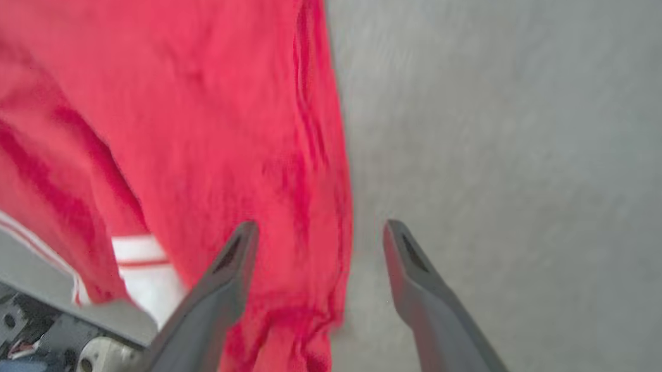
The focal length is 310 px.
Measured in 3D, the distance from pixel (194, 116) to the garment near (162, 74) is 0.027 m.
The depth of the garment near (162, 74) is 0.155 m.
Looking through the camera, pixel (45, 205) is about 0.181 m away.
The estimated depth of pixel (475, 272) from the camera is 0.167 m.
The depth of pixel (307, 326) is 0.176 m.
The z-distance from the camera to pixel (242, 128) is 0.160 m.
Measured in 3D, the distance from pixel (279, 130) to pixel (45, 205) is 0.158 m.
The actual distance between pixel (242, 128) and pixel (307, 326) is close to 0.114 m.
